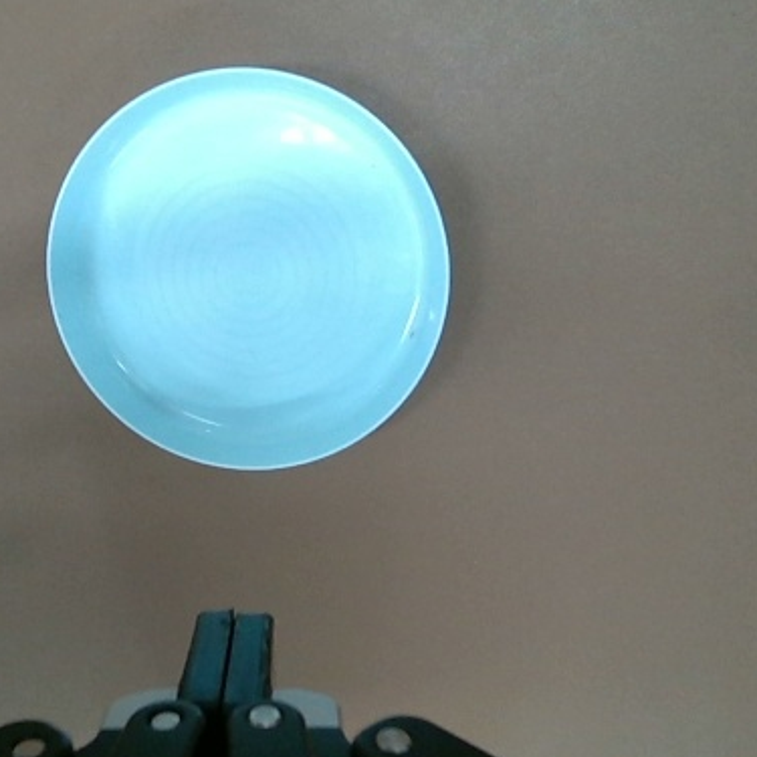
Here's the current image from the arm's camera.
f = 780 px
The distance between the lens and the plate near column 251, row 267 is 36.9 centimetres.
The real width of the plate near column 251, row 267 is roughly 18.3 centimetres.
